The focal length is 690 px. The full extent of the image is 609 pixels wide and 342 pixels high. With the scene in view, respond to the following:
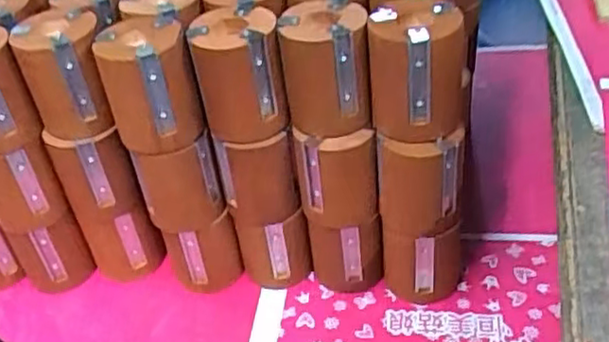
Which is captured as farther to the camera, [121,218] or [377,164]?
[121,218]

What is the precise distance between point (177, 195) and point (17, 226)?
18.4cm

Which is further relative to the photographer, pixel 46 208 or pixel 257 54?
pixel 46 208

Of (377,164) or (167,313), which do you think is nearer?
(377,164)

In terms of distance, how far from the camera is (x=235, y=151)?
65.6 cm

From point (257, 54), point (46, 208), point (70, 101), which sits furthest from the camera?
point (46, 208)

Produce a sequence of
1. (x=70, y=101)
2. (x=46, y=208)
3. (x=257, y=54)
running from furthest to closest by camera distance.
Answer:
(x=46, y=208) > (x=70, y=101) > (x=257, y=54)

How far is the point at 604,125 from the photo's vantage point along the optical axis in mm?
563

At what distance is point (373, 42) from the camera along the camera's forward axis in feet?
1.944

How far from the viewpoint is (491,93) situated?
1.163 meters

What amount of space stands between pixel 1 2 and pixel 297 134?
0.329 meters

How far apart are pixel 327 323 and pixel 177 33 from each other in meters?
0.333

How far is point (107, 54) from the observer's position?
0.589 m

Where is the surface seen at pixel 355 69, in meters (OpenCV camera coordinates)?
(0.045, -0.091, 0.616)

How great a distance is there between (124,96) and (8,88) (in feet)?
0.373

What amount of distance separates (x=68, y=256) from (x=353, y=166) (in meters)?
0.338

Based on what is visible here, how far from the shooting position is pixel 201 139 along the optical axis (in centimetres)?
65.7

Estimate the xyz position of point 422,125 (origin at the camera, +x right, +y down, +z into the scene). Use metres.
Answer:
(0.106, -0.041, 0.622)

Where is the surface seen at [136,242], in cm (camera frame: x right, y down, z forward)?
(-18.5, 7.9, 76.1)

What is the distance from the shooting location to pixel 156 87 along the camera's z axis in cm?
60.1

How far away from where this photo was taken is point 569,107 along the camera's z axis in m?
0.592

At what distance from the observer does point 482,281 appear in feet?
2.452

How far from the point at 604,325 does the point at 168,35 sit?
1.338ft
